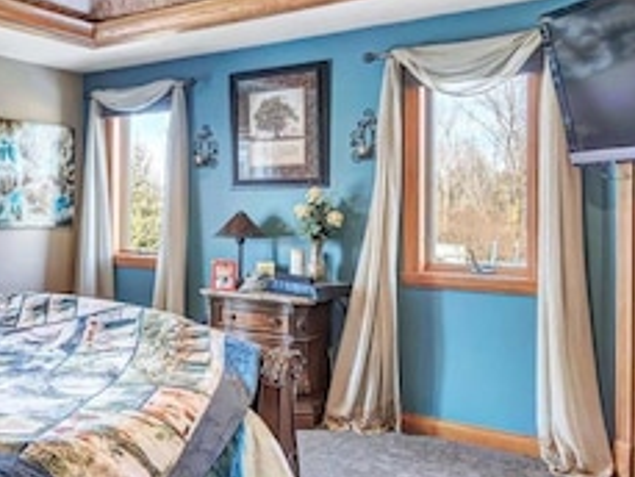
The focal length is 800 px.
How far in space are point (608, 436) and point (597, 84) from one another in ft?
5.55

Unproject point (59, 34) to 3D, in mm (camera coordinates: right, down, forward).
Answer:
(-1570, -1253, 4683)

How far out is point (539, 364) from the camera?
447 cm

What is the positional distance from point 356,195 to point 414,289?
0.65 meters

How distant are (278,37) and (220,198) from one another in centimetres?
115

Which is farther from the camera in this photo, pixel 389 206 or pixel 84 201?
pixel 84 201

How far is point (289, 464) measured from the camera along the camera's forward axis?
2.84 meters

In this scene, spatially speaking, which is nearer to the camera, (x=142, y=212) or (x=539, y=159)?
(x=539, y=159)

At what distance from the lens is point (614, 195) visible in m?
4.42

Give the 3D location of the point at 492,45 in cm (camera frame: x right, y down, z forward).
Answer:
(84, -100, 454)

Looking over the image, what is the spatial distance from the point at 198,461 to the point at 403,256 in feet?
9.48

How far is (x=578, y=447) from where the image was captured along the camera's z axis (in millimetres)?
4278

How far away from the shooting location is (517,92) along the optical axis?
4.74 meters

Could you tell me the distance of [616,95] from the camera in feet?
13.1

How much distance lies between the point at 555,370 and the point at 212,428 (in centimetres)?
247

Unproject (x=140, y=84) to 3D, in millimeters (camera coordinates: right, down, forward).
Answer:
(-1302, -1127, 5737)

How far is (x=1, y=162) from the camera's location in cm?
512

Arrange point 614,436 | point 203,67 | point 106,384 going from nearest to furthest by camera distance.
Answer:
point 106,384, point 614,436, point 203,67

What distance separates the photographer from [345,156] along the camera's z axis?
5.08 meters

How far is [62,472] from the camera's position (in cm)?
177

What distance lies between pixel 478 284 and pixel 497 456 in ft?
2.97

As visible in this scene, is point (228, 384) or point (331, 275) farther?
point (331, 275)

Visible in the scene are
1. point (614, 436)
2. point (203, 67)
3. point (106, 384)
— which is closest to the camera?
point (106, 384)
